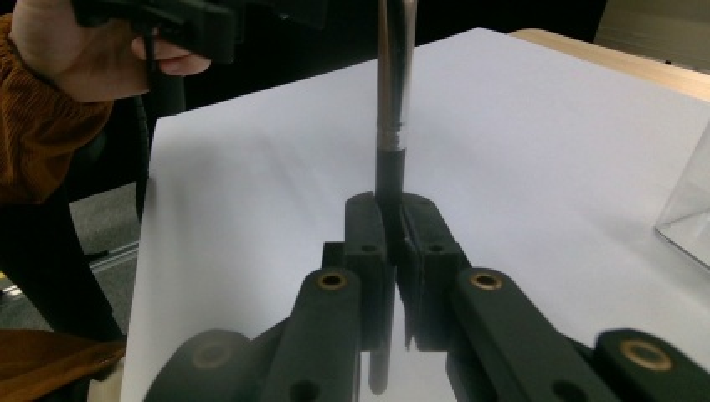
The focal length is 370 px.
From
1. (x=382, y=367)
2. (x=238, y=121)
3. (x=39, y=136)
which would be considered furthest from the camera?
(x=238, y=121)

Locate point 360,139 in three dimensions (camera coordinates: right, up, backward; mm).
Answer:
(7, 59, -362)

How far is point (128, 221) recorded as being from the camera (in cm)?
140.7

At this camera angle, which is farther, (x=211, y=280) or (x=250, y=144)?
(x=250, y=144)

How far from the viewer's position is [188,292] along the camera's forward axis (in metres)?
0.25

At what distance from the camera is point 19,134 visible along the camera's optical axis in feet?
0.86

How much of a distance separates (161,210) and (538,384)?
33.9cm

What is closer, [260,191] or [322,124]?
[260,191]

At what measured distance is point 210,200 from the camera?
0.32m

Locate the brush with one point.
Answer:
[394, 86]

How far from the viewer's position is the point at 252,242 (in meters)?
0.27

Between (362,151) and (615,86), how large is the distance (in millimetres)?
266

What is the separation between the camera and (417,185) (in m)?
0.30

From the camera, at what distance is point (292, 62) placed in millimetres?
807

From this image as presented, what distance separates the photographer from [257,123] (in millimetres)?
427

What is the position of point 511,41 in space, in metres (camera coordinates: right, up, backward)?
(0.216, 0.219, -0.498)

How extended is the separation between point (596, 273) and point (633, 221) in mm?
55

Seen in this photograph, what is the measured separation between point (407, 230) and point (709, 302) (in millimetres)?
201
